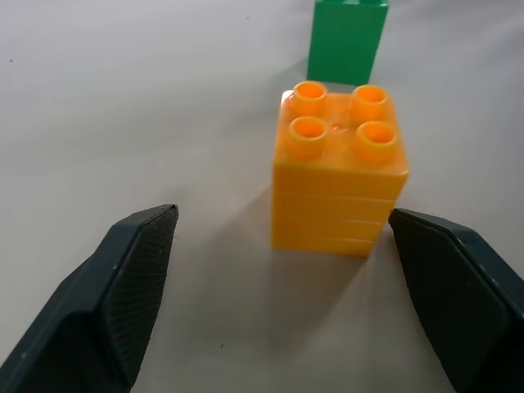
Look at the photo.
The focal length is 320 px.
What's the span of the orange-yellow cube at 341,169 along its longest direction? No need to be exact. Use a full sentence.
=> In the real world, the longest dimension of the orange-yellow cube at 341,169 is about 48 mm.
Any idea how wide the orange-yellow cube at 341,169 is? No need to be exact. Use a full sentence.
=> The true width of the orange-yellow cube at 341,169 is 31 mm.
